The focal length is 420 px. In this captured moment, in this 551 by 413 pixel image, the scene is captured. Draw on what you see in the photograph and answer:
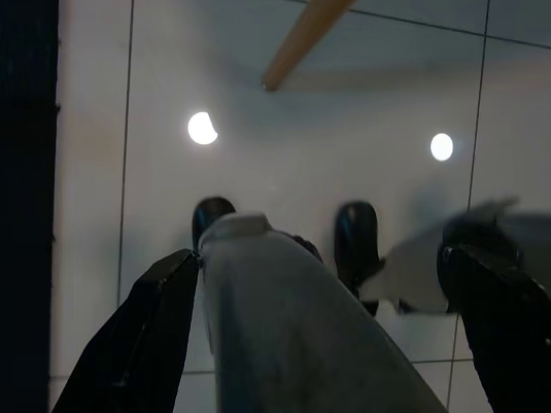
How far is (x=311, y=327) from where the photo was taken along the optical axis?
4.61 inches

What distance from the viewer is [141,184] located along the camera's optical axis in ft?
1.99

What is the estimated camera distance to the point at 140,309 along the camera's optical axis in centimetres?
8.4

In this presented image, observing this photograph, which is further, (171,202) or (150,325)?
(171,202)

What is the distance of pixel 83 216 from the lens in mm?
589

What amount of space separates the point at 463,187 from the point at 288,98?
355 millimetres

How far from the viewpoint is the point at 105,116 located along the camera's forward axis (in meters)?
0.59

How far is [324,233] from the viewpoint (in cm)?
68.3

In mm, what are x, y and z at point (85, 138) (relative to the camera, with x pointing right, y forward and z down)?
(-263, 584, -94)

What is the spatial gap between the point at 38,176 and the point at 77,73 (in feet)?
0.49

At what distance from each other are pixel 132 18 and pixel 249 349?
60.2 centimetres

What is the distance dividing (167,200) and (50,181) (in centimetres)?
15.4

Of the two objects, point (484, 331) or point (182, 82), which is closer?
point (484, 331)

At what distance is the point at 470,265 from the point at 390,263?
428mm

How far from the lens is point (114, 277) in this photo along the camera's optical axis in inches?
23.71

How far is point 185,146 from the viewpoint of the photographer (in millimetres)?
620

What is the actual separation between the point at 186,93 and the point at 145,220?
196 millimetres

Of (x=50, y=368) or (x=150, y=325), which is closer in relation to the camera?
(x=150, y=325)

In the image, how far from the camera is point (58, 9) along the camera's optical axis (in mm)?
559

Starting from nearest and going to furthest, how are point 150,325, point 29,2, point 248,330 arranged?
point 150,325, point 248,330, point 29,2

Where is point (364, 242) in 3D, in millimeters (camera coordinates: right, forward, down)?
(131, 621, 53)

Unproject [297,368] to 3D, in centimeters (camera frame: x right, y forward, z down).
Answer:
(0.5, 10.6, 4.1)

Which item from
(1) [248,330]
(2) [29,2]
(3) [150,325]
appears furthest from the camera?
(2) [29,2]
